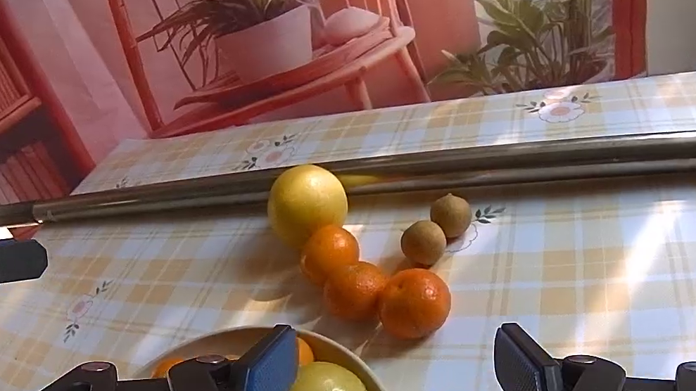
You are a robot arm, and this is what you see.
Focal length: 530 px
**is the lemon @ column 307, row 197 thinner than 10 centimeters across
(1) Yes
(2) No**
(1)

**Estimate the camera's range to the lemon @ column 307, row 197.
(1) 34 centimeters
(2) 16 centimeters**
(1)

